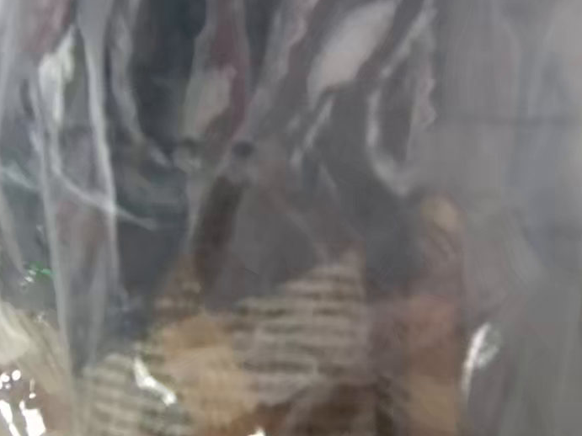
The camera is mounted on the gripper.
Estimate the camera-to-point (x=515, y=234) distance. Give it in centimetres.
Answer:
11.0 cm.
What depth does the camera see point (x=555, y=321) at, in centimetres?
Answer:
10.2 cm.
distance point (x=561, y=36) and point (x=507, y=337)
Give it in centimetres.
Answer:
5.7 cm.
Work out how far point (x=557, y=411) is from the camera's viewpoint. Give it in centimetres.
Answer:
9.9 cm.
